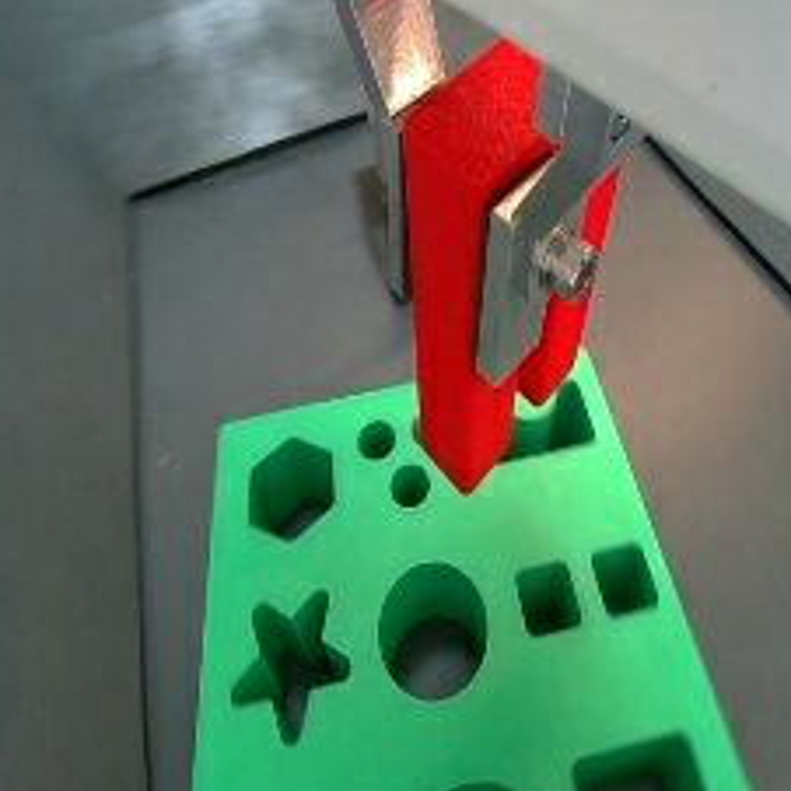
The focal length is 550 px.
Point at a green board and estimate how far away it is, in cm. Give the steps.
Location: (337, 537)
Endpoints: (208, 609), (680, 609)
Size in the image = 680 - 208 = 472 px
Actual size: about 23.1 cm
Distance = focal length * actual size / size in the image = 550 * 23.1 / 472 = 26.9 cm
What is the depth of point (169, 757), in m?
0.287
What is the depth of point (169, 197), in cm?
54.5
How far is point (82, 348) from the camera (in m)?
0.393
